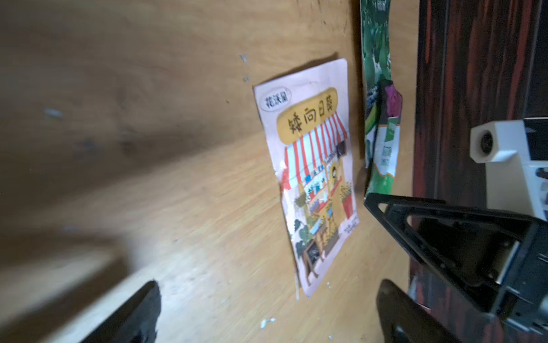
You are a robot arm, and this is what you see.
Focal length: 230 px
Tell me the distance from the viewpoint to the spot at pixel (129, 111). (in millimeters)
About 91 mm.
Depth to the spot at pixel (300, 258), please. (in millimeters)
Its depth is about 204 mm.
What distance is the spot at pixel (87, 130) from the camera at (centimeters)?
The depth is 8.2 cm.
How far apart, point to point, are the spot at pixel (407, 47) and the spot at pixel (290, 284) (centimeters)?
~39.2 cm
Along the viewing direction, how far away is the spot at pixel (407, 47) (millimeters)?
It's about 377 mm away.
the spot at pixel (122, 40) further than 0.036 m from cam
Yes.
